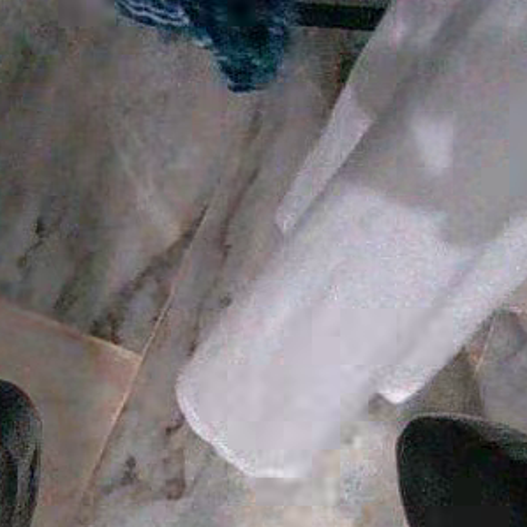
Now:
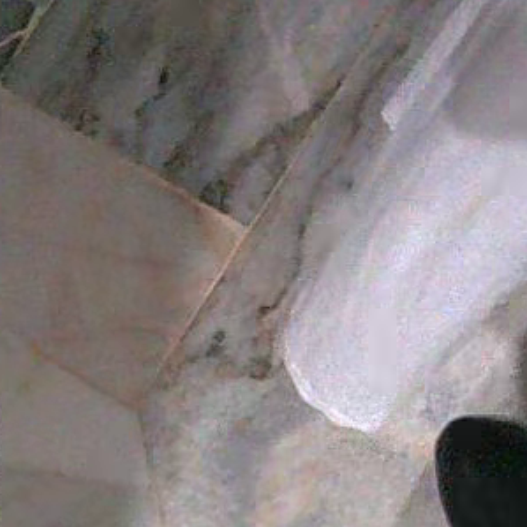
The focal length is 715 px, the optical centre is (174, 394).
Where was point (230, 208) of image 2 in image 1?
[121, 339]
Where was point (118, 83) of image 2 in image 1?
out of view
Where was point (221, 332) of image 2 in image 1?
[132, 458]
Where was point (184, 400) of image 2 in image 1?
out of view
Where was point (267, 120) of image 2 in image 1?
[143, 254]
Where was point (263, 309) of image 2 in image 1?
[169, 430]
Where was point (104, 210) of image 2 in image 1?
[1, 358]
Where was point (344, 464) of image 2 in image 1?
out of view
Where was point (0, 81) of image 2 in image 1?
out of view
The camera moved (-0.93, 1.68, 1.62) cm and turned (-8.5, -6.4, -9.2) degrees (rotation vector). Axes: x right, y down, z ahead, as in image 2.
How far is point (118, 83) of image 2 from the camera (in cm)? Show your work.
Match in image 1: out of view, so can't triangulate
Depth ≈ 70.5 cm
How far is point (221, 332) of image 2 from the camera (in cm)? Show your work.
Match in image 1: (132, 458)
Lens distortion: small
Without the rotation = (132, 458) rotated by (8.5, 6.4, 9.2) degrees = (211, 351)
Disparity in y = 351 - 332 = 19 px
Pixels from centre = 351 - 394 = -43 px
Depth = (focal length · move down - pixels from centre · move ahead) / disparity = (715 · 1.68 - (-43) · 1.62) / 19 = (1201.2 - (-69.66)) / 19 = 1270.86 / 19 = 66.9 cm
